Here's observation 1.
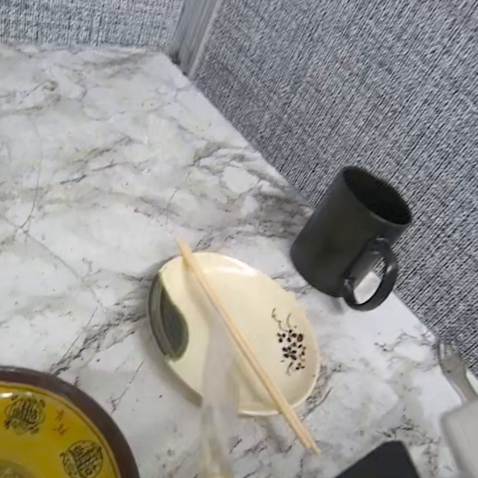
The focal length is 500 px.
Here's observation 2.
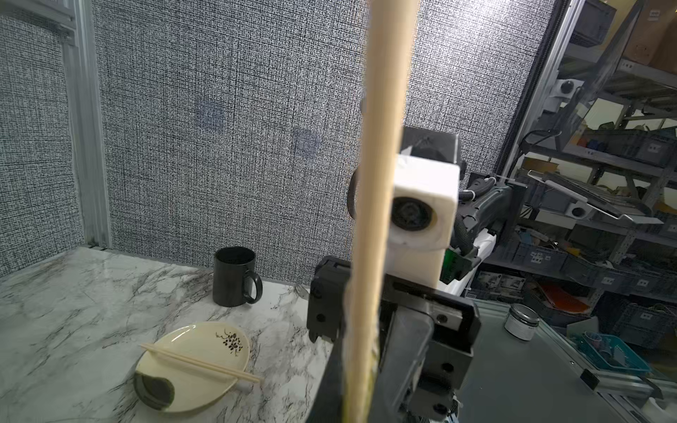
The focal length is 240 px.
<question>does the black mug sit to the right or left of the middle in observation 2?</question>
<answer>left</answer>
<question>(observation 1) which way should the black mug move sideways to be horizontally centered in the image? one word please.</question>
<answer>left</answer>
